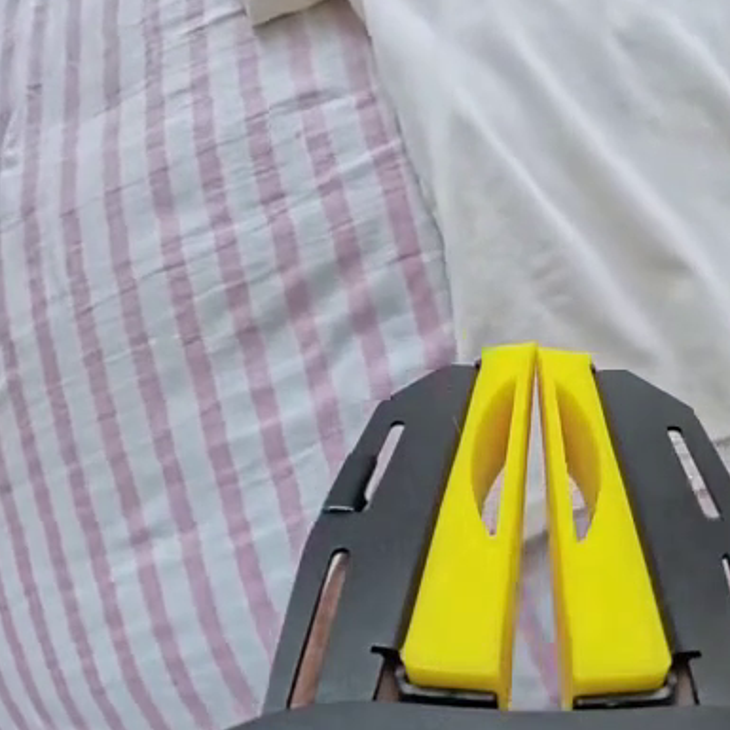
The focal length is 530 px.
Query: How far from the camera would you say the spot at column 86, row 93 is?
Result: 40.6cm
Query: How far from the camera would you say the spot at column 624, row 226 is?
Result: 31.9cm
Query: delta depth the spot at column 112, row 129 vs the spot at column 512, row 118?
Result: 5.7cm
